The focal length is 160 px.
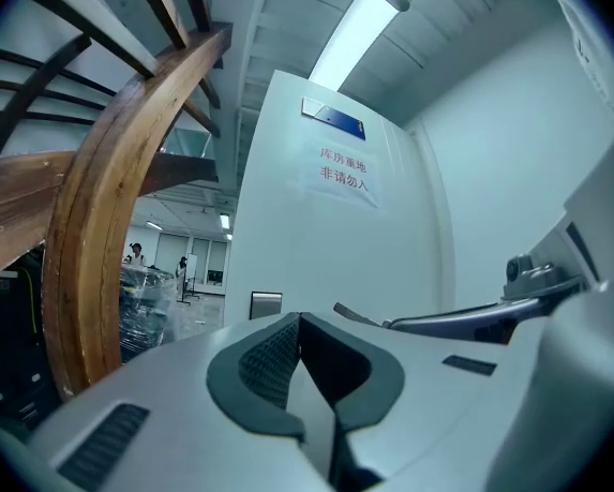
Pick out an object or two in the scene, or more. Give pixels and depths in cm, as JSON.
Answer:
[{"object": "lock plate", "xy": [266, 304], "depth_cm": 34.9}]

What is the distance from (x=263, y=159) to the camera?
1.299ft

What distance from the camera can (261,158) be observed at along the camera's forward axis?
39.6cm

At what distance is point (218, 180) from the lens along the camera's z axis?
193.1 centimetres

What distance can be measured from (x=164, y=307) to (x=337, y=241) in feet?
3.407

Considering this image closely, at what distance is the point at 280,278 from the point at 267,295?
0.050m

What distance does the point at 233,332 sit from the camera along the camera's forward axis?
77 millimetres

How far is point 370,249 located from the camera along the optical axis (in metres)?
0.498

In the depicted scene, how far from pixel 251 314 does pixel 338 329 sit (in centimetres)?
30.5

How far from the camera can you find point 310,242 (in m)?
0.421

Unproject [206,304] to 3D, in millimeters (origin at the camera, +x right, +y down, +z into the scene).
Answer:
(-2809, 1704, 3975)

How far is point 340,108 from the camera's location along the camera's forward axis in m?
0.552

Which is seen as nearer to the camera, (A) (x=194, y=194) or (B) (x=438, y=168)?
(B) (x=438, y=168)

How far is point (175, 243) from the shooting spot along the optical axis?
350.0 cm

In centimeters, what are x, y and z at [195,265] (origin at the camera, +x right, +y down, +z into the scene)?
(-283.8, 52.9, 361.4)

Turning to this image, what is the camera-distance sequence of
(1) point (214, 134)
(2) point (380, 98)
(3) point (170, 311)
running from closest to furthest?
(3) point (170, 311), (2) point (380, 98), (1) point (214, 134)

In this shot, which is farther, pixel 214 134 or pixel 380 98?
pixel 214 134

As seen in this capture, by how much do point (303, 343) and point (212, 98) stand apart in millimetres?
1445
